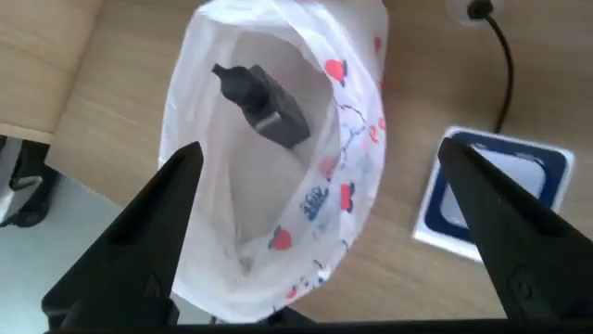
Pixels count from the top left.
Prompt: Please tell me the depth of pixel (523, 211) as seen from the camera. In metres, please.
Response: about 0.080 m

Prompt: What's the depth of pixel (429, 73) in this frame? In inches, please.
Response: about 13.4 in

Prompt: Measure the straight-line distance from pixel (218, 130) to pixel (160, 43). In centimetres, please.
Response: about 23.6 cm

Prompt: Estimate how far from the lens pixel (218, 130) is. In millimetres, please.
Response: about 368 mm

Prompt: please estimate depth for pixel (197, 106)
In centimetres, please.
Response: about 32.9 cm

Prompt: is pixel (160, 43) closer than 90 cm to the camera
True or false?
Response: true

